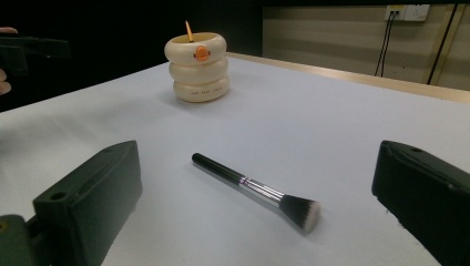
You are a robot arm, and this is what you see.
how wide would u say the cream ribbed cup is
In inches, please. Roughly is fine.
Around 4 inches, I'd say.
distance from the black makeup brush at pixel (300, 208) to the cream ribbed cup at pixel (196, 58)? In inches, please. Roughly is fine.
roughly 11 inches
